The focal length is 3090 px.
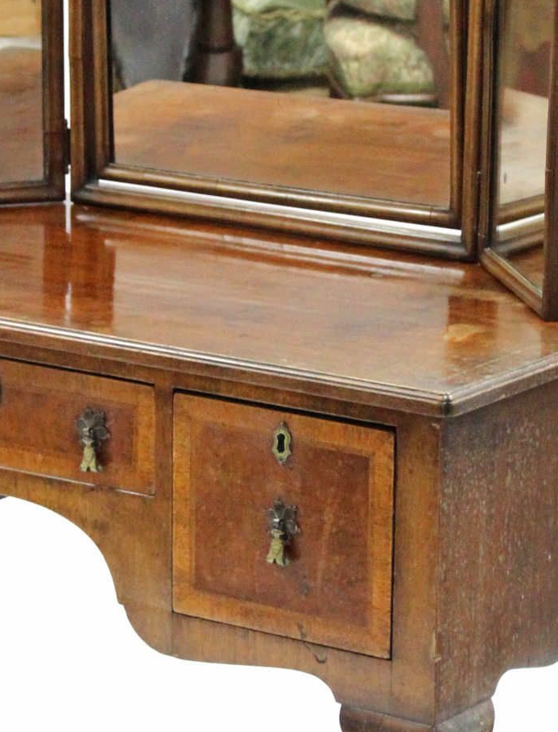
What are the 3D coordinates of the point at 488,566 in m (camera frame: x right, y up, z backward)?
(0.23, -0.22, -3.47)

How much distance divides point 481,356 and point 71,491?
21.2 inches

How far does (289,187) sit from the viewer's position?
4093mm

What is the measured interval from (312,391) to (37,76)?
1049 mm

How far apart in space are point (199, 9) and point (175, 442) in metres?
0.82

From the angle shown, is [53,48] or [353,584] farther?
[53,48]

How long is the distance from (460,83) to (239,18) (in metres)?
0.35

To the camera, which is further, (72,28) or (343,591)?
(72,28)

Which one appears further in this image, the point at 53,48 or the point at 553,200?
the point at 53,48

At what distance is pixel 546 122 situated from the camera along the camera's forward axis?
370 centimetres

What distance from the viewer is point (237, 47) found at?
4.12 metres

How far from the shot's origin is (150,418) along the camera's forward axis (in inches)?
141

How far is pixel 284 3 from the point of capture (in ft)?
13.3

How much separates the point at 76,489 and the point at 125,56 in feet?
2.63

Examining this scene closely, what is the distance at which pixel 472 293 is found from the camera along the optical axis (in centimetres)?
379

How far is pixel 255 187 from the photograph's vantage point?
4.12m

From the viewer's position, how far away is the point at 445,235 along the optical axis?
13.0 ft

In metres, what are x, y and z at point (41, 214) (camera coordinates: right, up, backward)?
(-0.33, 0.21, -4.26)

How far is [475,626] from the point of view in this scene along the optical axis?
3.47 meters

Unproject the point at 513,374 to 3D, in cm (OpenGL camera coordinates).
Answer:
(26, -1, -341)

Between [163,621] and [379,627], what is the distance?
0.30 meters
